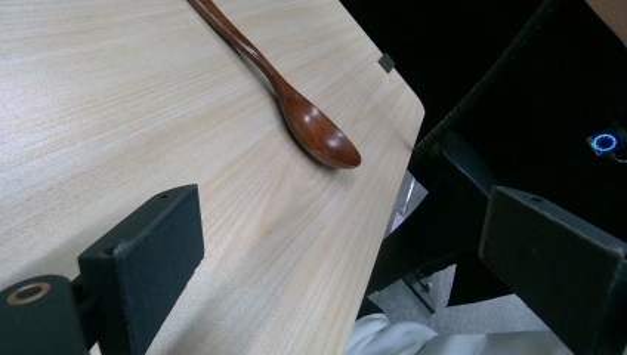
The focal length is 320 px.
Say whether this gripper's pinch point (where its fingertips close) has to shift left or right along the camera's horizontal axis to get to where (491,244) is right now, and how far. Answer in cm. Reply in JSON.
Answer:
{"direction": "right", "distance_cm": 4.2}

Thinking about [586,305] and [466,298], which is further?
[466,298]

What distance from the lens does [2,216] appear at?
0.316 feet

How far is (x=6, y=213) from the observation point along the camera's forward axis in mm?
97

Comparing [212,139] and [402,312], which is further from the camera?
[402,312]

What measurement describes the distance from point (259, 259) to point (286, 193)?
0.04 metres

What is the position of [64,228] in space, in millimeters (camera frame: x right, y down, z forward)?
(-82, 17, 105)

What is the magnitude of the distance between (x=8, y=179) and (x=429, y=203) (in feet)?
1.24

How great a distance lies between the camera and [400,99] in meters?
0.39

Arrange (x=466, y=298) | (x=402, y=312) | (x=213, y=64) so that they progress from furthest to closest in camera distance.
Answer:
(x=402, y=312), (x=466, y=298), (x=213, y=64)

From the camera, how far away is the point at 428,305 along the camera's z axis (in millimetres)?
1238

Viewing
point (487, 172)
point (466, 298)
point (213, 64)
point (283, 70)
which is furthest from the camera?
point (466, 298)

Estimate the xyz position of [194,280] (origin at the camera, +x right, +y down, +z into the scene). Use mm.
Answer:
(-46, 40, 124)

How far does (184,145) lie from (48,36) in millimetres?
69

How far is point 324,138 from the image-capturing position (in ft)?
0.69

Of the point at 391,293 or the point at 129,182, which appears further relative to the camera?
the point at 391,293

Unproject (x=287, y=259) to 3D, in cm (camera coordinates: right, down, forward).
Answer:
(-1.3, 4.1, 15.9)

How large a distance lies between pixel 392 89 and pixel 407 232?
0.18 meters

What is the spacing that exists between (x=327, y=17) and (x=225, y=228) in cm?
30.4

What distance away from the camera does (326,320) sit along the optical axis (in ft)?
0.51

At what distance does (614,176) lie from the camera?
37.58 inches

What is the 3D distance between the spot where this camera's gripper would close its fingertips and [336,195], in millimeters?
98

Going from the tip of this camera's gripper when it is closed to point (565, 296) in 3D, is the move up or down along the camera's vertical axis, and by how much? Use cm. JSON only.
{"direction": "down", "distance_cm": 1.8}

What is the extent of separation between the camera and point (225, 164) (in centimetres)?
16.3

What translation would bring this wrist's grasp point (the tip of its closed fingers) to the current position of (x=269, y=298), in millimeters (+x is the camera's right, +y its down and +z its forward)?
(-29, 46, 28)

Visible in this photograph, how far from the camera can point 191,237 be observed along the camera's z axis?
0.09 m

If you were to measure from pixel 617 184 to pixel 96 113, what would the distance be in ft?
4.21
